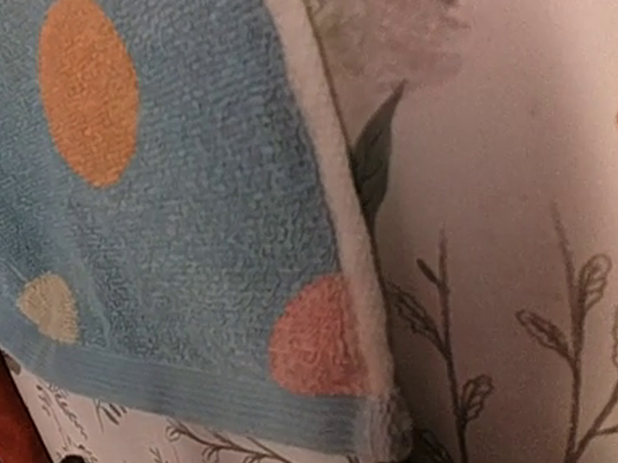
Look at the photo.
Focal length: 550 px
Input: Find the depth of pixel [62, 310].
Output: ~15.6 cm
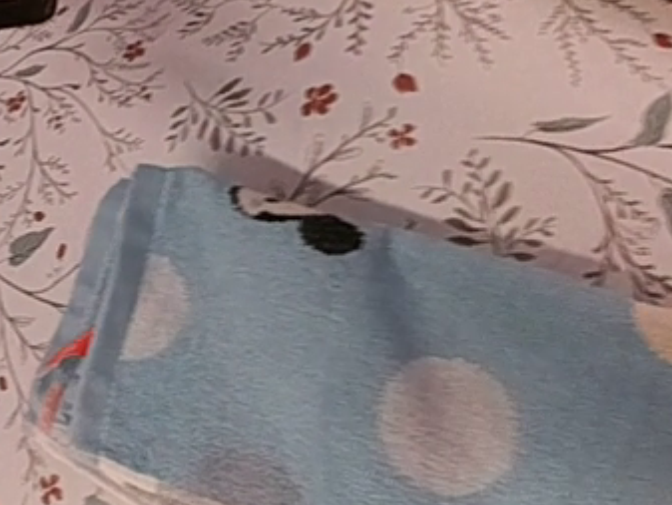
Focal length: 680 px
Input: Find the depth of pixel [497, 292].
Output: ~21.4 cm
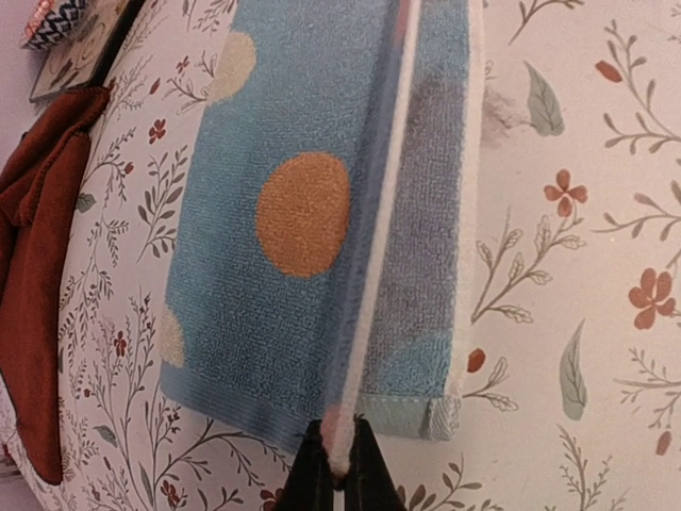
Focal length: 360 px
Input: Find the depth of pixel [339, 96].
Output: ~13.3 cm
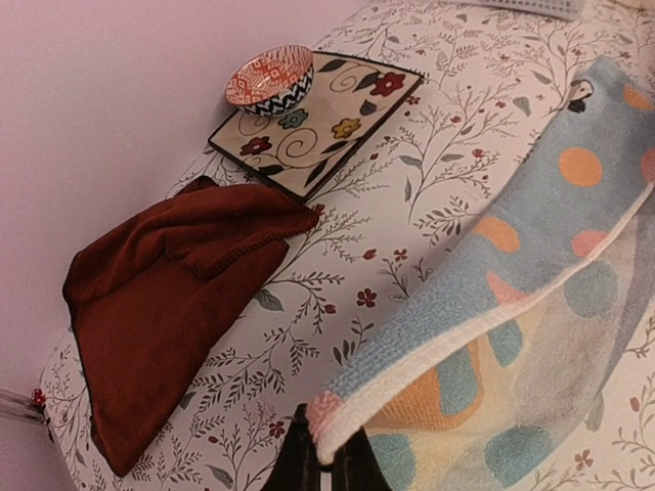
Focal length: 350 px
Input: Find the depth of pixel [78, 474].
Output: ~27.7 cm
